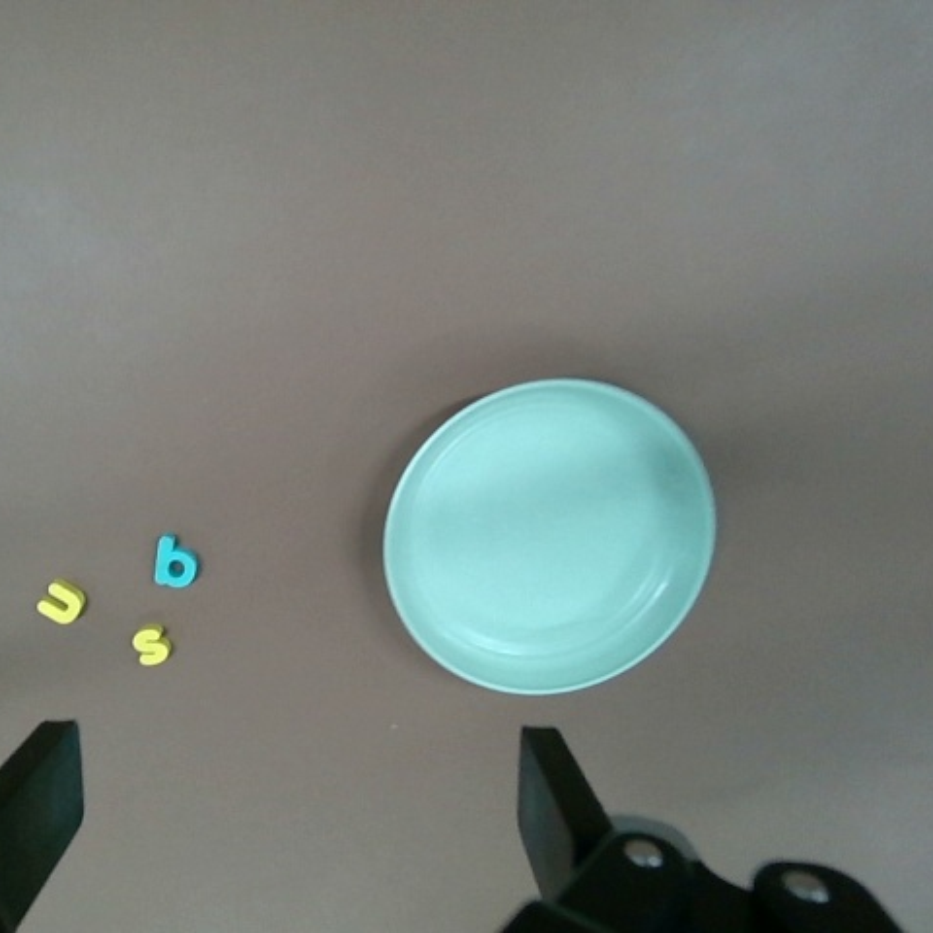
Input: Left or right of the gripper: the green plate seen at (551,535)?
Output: Right
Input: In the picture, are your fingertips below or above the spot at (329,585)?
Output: Below
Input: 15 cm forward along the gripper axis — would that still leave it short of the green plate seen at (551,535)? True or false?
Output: True
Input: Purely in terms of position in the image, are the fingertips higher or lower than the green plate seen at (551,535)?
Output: Lower
